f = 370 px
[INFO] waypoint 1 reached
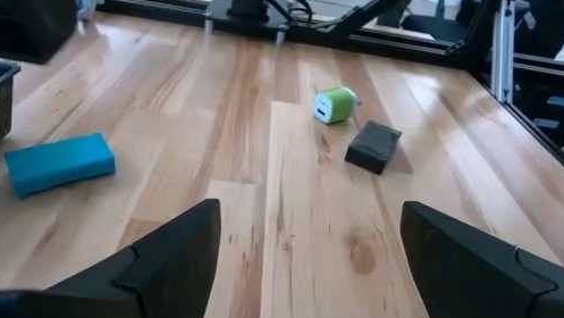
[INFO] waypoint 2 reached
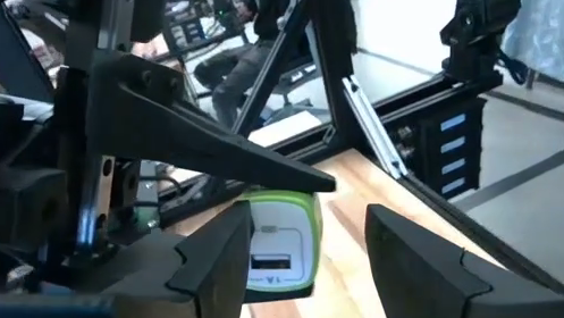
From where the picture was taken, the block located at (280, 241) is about 0.107 m away.
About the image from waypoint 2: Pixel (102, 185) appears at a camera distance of 0.122 m.
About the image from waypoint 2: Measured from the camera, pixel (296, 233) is 0.106 m away.
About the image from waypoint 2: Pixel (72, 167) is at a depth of 0.116 m.
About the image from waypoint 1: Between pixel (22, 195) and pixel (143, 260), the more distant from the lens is pixel (22, 195).
